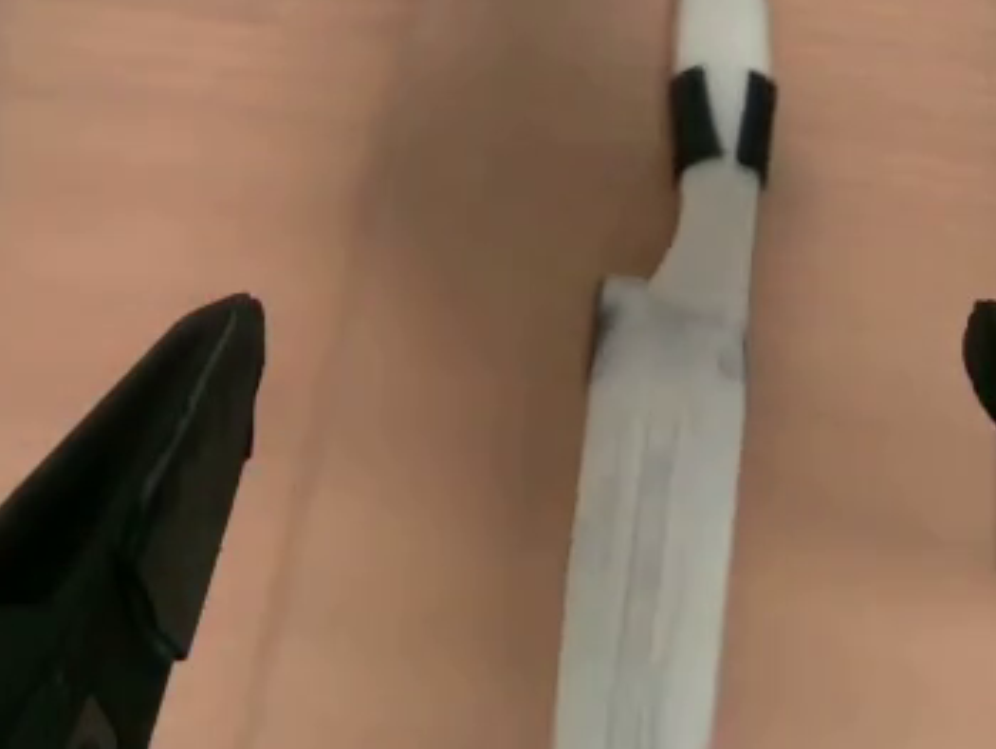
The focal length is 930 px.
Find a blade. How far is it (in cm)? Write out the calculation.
Location: (667, 377)
Opposite edges: (591, 385), (744, 401)
Size in the image = sqrt((744 - 591)^2 + (401 - 385)^2) = 154 px
True size ≈ 4.3 cm
Distance = focal length * true size / size in the image = 930 * 4.3 / 154 = 26.0 cm
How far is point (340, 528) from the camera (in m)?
0.264
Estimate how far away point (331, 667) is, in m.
0.252
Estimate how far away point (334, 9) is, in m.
0.321
